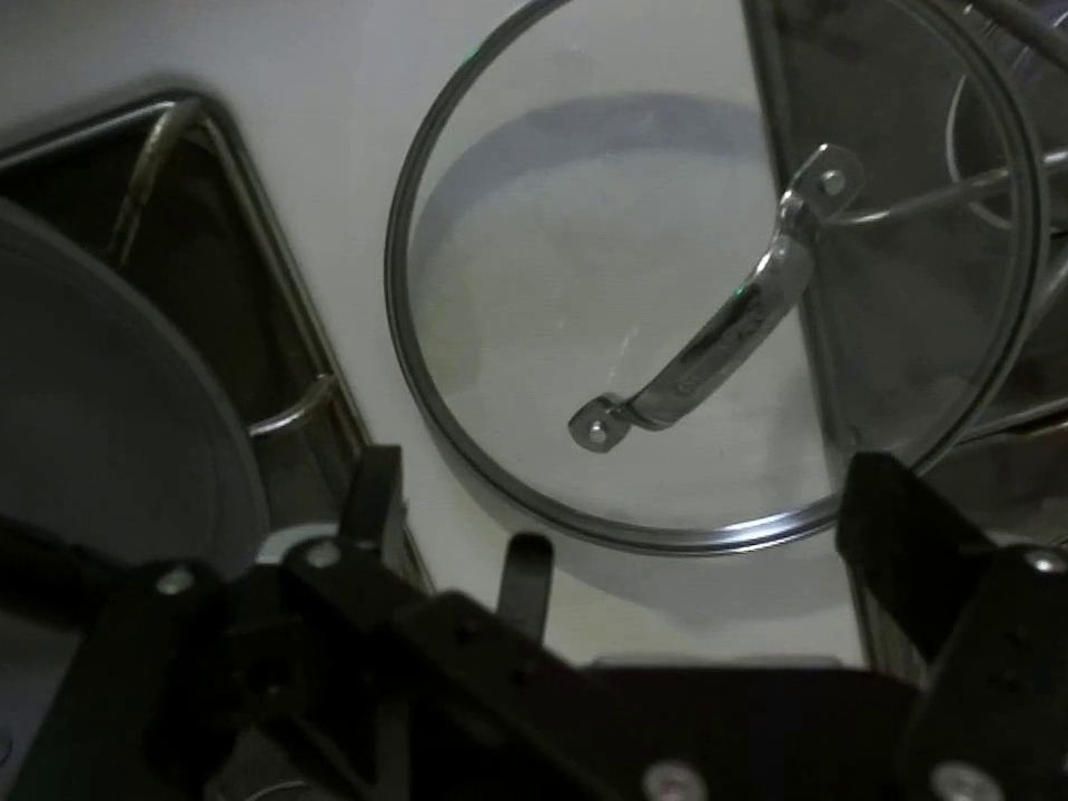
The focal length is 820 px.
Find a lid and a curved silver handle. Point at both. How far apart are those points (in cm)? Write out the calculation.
Lid: at (590, 157), depth: about 28.4 cm
Curved silver handle: at (827, 181), depth: about 29.2 cm
Difference across the image: about 8.6 cm
Depth difference = 29.2 - 28.4 = 0.8 cm
Total distance = sqrt(difference across the image^2 + depth difference^2) = sqrt(8.6^2 + 0.8^2) = 8.6 cm
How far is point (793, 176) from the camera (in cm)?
29.3
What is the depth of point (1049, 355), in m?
0.321
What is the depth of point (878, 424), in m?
0.332
